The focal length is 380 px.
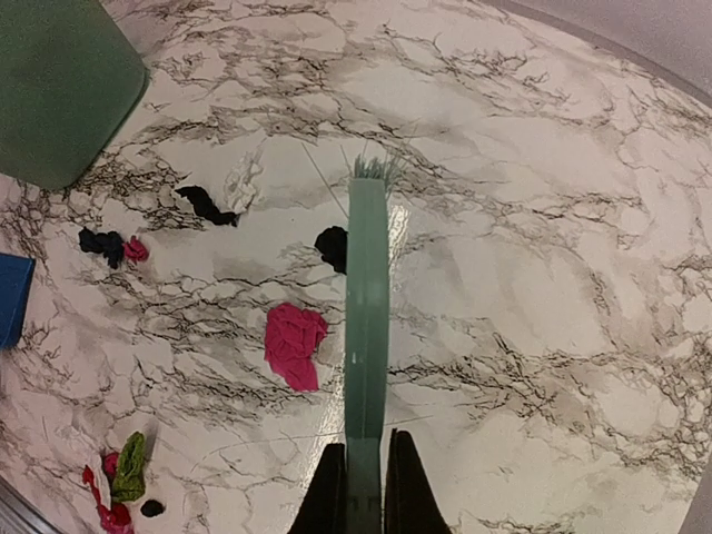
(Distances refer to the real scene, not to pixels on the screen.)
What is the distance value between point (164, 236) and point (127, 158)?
102 mm

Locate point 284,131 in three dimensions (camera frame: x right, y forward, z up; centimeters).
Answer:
(-5.5, 32.3, 11.7)

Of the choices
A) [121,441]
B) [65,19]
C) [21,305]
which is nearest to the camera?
[65,19]

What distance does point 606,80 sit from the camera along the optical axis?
0.309 m

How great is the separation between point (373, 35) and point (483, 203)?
0.654ft

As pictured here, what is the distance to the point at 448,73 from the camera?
321 mm

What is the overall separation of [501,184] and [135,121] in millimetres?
364

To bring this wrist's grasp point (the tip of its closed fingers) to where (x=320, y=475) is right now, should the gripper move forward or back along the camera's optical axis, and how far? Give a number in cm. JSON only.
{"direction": "back", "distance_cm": 1.8}

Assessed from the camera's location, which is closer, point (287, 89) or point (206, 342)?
point (206, 342)

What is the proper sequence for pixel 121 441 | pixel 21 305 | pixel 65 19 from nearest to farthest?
pixel 65 19
pixel 121 441
pixel 21 305

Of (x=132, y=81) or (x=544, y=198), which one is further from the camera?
(x=132, y=81)

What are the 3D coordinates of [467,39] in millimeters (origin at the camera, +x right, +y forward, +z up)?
(121, 326, 224)

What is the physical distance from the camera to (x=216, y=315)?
303mm

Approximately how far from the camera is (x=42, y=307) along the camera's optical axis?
32.1 cm

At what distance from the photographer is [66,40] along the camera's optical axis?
8.54 inches

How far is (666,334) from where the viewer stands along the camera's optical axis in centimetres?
26.7

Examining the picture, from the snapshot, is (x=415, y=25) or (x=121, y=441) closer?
(x=121, y=441)

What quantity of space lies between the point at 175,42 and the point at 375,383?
0.438 metres

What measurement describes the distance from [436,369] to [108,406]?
0.986 ft

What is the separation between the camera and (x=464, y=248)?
29.5 centimetres

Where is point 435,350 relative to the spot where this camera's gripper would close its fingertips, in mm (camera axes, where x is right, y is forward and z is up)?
(67, 191, -15)

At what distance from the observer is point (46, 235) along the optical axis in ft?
1.094

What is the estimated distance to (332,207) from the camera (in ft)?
1.014

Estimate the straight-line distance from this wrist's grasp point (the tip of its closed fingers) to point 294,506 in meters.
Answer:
0.238

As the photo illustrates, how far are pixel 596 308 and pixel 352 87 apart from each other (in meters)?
0.292

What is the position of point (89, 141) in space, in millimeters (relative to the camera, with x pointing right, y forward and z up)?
(-257, 311, 122)

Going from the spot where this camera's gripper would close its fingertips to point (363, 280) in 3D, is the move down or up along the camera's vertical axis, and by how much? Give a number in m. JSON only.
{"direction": "up", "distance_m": 0.048}
